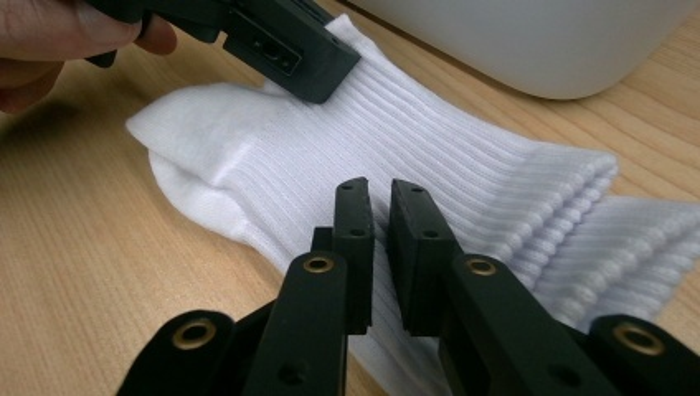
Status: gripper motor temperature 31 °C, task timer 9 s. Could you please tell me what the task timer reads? The task timer reads 9 s.
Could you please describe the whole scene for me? White ribbed socks lie on a light wood-grain surface, with the black jaws of a gripper reaching over them from the bottom of the view. At the top left, a hand is next to another black device whose tip rests on the socks. Part of a smooth, pale grey or white object is visible at the top right.
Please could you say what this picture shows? The picture shows a black gripper positioned over white ribbed socks on a wooden surface, with a hand and another black tool at the upper left.
What's the extra depth of the surface at (103, 183) beyond the surface at (355, 342), in centimeters? Format: JSON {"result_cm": 5}
Estimate the distance between the camera and the surface at (443, 93). In centimeters, please. Format: JSON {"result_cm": 15}
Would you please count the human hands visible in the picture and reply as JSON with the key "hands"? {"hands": 1}
Between the surface at (605, 101) and the surface at (387, 226), which is at greater depth? Format: JSON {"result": "surface at (605, 101)"}
Can you tell me which is farther away, the surface at (385, 289) or the sock at pixel (430, 149)? Format: JSON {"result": "sock at pixel (430, 149)"}
